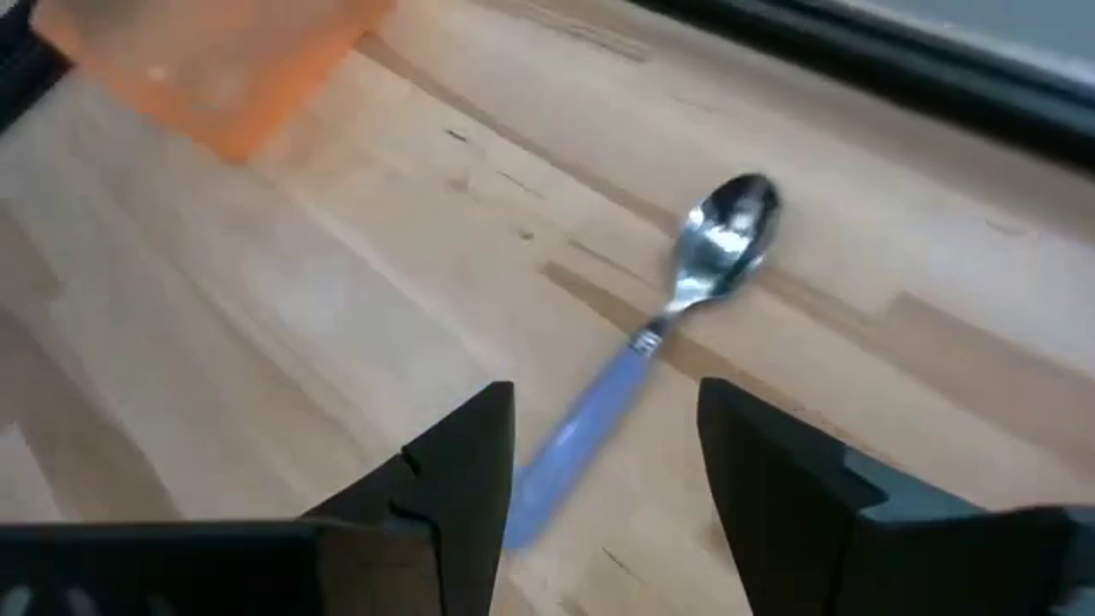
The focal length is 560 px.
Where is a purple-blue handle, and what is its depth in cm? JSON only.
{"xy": [544, 479], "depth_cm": 20.0}
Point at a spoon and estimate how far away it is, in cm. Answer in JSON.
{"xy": [728, 230], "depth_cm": 20.9}
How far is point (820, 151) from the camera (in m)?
0.22
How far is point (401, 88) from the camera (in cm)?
29.8
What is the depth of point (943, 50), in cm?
20.7
